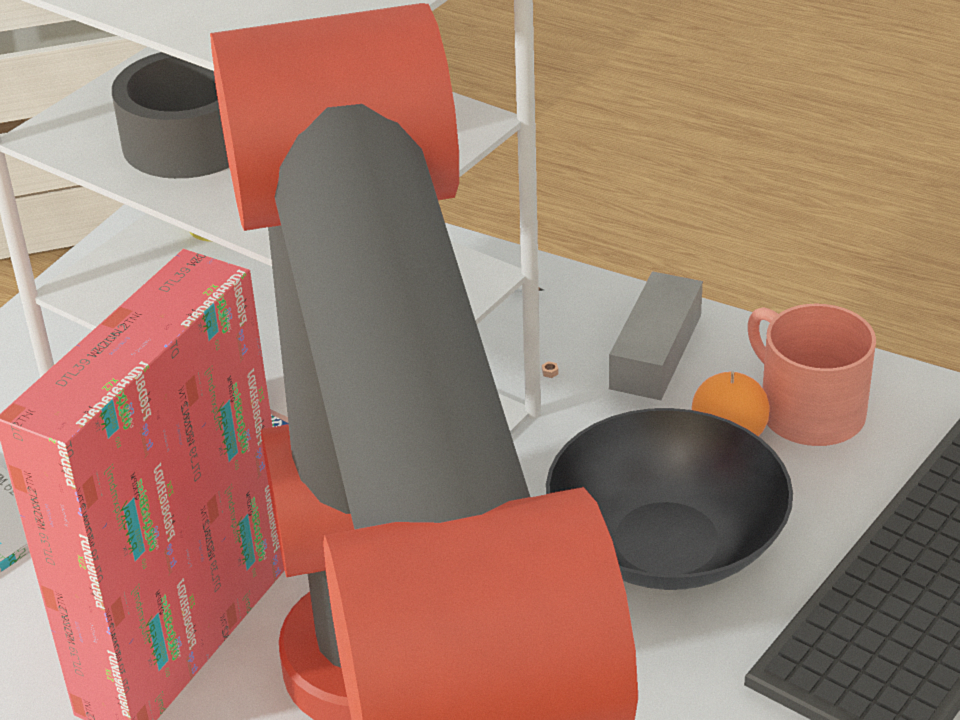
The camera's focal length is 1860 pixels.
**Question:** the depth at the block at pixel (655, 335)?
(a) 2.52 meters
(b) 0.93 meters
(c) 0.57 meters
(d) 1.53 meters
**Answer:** (d) 1.53 meters

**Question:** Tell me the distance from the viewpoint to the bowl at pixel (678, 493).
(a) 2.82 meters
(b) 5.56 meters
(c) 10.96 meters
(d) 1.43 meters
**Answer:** (d) 1.43 meters

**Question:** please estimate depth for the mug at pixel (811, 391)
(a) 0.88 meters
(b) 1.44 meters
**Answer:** (b) 1.44 meters

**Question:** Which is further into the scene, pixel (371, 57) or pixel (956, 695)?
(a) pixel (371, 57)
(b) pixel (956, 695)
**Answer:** (b) pixel (956, 695)

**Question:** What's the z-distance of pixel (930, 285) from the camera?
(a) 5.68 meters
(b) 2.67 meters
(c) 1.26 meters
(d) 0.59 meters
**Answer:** (b) 2.67 meters

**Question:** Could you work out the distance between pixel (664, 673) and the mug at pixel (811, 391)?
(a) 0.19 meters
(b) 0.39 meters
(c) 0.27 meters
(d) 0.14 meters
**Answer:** (c) 0.27 meters

